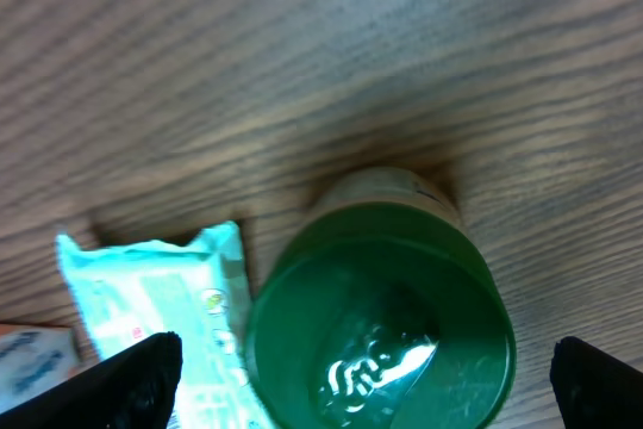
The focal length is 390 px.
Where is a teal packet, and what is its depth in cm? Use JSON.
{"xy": [154, 286], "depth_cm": 15.3}
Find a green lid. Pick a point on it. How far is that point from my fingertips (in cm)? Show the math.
Where the fingertips would meet: at (368, 355), depth ~ 9.5 cm
Green lid: at (381, 343), depth ~ 8.9 cm
Forward = object depth - fingertip depth = 8.9 - 9.5 = -0.6 cm
Right of the fingertips ~ 0.3 cm
Down from the fingertips ~ -0.5 cm
Straight-line distance = sqrt(forward**2 + right**2 + down**2) = sqrt((-0.6)**2 + 0.3**2 + (-0.5)**2) = 0.8 cm
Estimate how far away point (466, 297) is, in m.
0.088
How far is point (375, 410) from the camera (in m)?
0.094
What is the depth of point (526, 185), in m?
0.162
